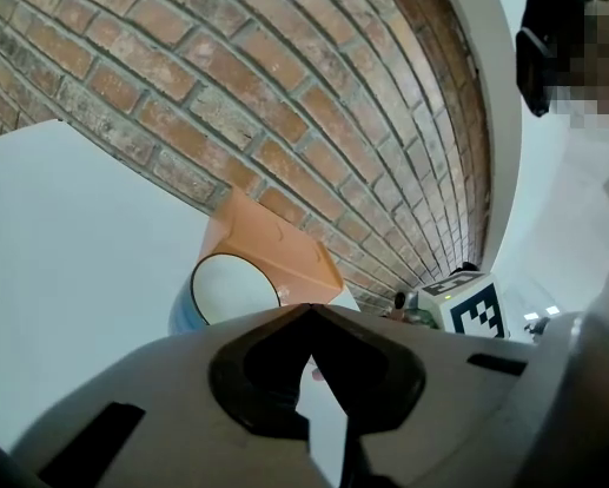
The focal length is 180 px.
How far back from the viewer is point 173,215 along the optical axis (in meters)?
0.235

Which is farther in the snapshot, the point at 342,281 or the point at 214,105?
the point at 342,281

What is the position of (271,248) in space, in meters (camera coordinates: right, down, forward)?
(-0.048, 0.006, 0.255)

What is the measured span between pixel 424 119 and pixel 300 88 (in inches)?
11.22

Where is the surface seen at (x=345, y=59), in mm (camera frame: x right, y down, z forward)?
(66, -287, 188)

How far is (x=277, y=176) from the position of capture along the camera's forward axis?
11.51 inches

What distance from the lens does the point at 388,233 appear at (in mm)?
486

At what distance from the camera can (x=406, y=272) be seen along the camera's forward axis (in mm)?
696

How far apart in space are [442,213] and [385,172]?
1.146 ft

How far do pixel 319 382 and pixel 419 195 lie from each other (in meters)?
0.486

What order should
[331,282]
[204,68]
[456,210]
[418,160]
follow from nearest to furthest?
[204,68] → [331,282] → [418,160] → [456,210]

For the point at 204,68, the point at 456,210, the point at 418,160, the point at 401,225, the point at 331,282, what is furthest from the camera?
the point at 456,210

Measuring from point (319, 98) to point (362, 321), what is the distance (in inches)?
11.84

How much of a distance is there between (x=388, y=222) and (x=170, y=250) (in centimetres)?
48.0

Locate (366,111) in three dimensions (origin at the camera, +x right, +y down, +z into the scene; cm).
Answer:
(11.3, -23.4, 25.4)

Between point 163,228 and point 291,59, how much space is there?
0.304 meters

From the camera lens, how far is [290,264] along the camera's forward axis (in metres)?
0.261

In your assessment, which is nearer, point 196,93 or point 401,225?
point 196,93

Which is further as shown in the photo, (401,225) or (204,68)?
(401,225)

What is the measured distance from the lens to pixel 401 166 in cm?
35.1

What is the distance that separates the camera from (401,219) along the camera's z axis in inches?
18.34

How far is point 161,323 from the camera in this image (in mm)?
141

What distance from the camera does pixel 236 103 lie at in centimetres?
19.9
